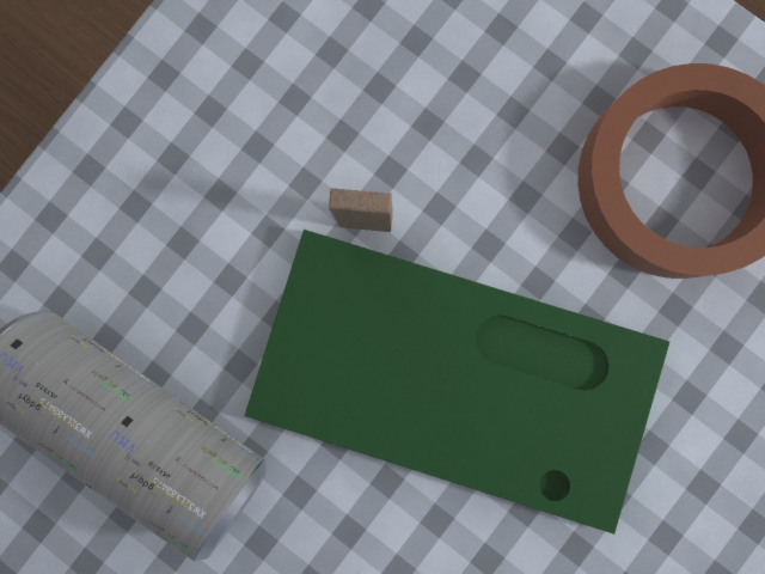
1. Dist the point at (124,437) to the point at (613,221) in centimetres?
24.2
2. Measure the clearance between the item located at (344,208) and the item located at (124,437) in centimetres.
11.2
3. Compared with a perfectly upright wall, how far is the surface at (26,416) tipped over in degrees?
71
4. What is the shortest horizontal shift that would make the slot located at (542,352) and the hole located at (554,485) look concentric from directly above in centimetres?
6.4
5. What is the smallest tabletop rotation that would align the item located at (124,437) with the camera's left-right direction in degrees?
34
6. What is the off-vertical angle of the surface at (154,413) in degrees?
36
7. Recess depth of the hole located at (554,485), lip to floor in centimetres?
0.6
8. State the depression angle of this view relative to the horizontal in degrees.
87
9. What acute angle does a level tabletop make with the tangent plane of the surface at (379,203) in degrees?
1
